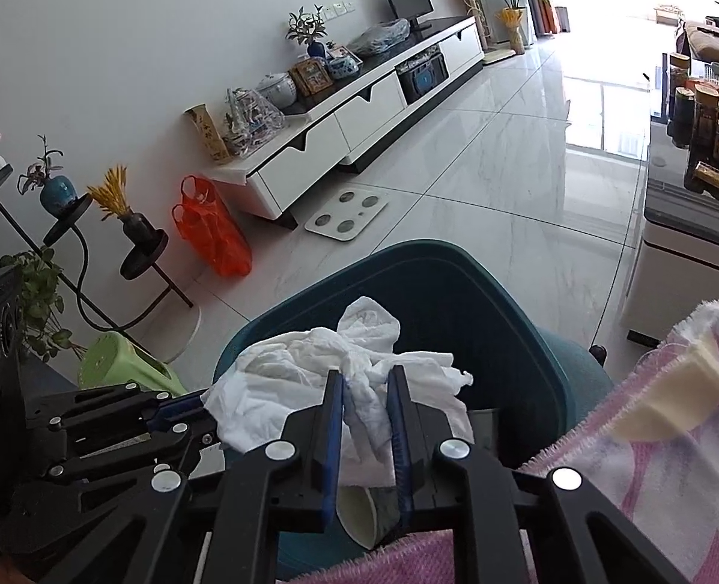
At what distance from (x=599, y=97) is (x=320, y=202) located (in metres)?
1.683

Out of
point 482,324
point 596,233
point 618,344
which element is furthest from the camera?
point 596,233

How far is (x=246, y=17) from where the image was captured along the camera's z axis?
1.324 m

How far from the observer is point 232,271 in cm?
145.1

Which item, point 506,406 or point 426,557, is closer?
point 426,557

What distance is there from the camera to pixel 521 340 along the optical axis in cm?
19.6

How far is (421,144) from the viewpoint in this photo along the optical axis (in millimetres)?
1686

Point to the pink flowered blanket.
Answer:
(718, 476)

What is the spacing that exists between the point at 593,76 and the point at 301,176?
1.985 metres

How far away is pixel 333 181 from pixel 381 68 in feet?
2.029

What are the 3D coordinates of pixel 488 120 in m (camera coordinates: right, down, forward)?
(0.658, -0.879, 1.669)

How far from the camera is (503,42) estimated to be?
7.535 feet

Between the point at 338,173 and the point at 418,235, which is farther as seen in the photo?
the point at 338,173

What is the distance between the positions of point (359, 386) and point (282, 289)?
1.250 meters

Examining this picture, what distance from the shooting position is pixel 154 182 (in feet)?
4.393

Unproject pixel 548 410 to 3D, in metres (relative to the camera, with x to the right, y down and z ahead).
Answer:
(0.105, 0.066, 0.179)

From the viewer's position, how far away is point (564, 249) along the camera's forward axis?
39.72 inches

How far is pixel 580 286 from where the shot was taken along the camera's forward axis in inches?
35.70
